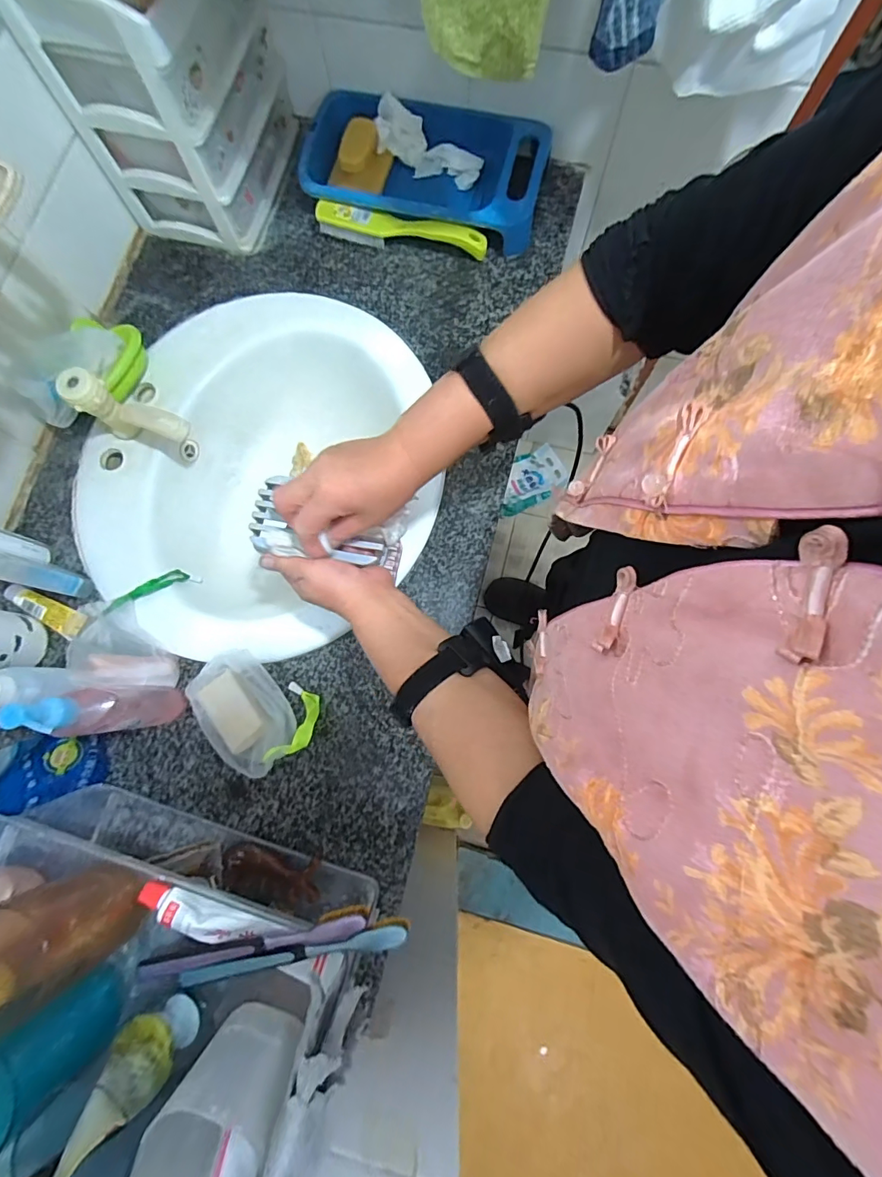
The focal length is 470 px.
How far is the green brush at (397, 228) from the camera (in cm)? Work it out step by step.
Opposite edges: (315, 217), (487, 248)
Physical size across the view ≈ 23.8 cm
Size in the image = sqrt((487 - 315)^2 + (248 - 217)^2) = 175 px
Distance from the camera = focal length * physical size / size in the image = 470 * 23.8 / 175 = 63.9 cm
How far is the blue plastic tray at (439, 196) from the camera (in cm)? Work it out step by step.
Opposite edges: (306, 136), (540, 192)
Physical size across the view ≈ 33.1 cm
Size in the image = sqrt((540 - 306)^2 + (192 - 136)^2) = 241 px
Distance from the camera = focal length * physical size / size in the image = 470 * 33.1 / 241 = 64.6 cm
